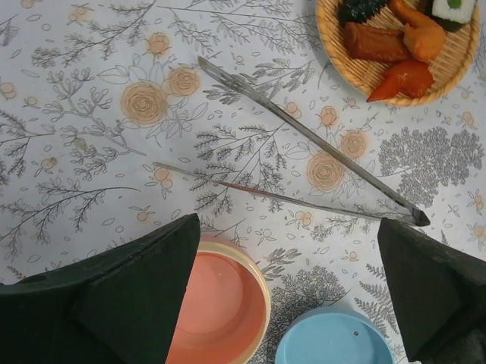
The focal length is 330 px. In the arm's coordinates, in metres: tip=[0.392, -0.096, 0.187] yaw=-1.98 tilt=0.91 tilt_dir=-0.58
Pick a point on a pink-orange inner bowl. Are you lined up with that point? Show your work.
Pink-orange inner bowl: pixel (222, 316)
Going straight down, the gripper lands at: (251, 207)
Gap right in the image ≈ -0.028 m
Gap up in the image ≈ -0.105 m
Image right, in the arm's axes = (cos(yaw), sin(yaw)) = (cos(-1.98), sin(-1.98)) = (-0.398, -0.917)
Image up, in the arm's axes = (-sin(yaw), cos(yaw)) = (0.917, -0.398)
Move = gap right * image right + gap up * image up = -0.028 * (-0.398, -0.917) + (-0.105) * (0.917, -0.398) = (-0.085, 0.067) m
New position = tip + move = (0.392, -0.096) + (-0.085, 0.067) = (0.307, -0.029) m
Length of the move = sqrt((-0.085)^2 + 0.067^2) = 0.108 m
Lined up (within 0.02 m)? 0.108 >= 0.02, so no
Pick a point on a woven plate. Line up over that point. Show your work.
Woven plate: pixel (360, 71)
Going straight down, the gripper lands at: (251, 207)
Gap right in the image ≈ 0.104 m
Gap up in the image ≈ 0.133 m
Image right, in the arm's axes = (cos(yaw), sin(yaw)) = (cos(-1.98), sin(-1.98)) = (-0.398, -0.917)
Image up, in the arm's axes = (-sin(yaw), cos(yaw)) = (0.917, -0.398)
Move = gap right * image right + gap up * image up = 0.104 * (-0.398, -0.917) + 0.133 * (0.917, -0.398) = (0.081, -0.148) m
New position = tip + move = (0.392, -0.096) + (0.081, -0.148) = (0.473, -0.244) m
Length of the move = sqrt(0.081^2 + (-0.148)^2) = 0.169 m
Lined up before the move (within 0.02 m)? 0.169 >= 0.02, so no
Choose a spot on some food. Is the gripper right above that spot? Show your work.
Food: pixel (376, 45)
Going straight down, the gripper lands at: (251, 207)
Gap right in the image ≈ 0.116 m
Gap up in the image ≈ 0.156 m
Image right, in the arm's axes = (cos(yaw), sin(yaw)) = (cos(-1.98), sin(-1.98)) = (-0.398, -0.917)
Image up, in the arm's axes = (-sin(yaw), cos(yaw)) = (0.917, -0.398)
Move = gap right * image right + gap up * image up = 0.116 * (-0.398, -0.917) + 0.156 * (0.917, -0.398) = (0.097, -0.168) m
New position = tip + move = (0.392, -0.096) + (0.097, -0.168) = (0.489, -0.264) m
Length of the move = sqrt(0.097^2 + (-0.168)^2) = 0.194 m
Lined up (within 0.02 m)? 0.194 >= 0.02, so no
